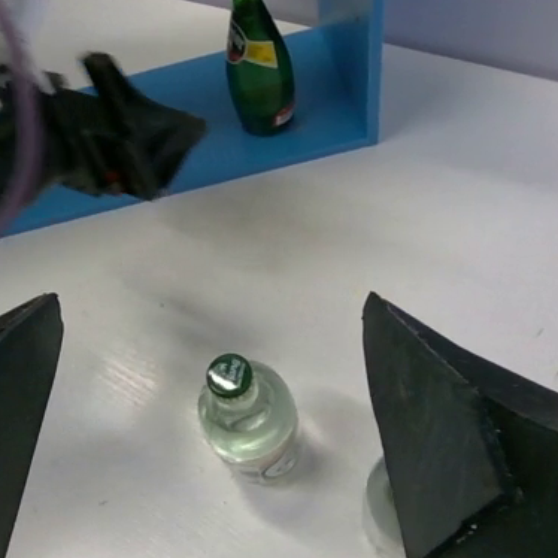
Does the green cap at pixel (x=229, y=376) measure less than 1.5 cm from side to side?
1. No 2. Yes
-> 1
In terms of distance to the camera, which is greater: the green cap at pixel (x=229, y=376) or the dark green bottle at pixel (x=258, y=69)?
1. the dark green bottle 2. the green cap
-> 1
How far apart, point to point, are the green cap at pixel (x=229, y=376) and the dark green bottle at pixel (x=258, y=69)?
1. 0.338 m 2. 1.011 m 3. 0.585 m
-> 1
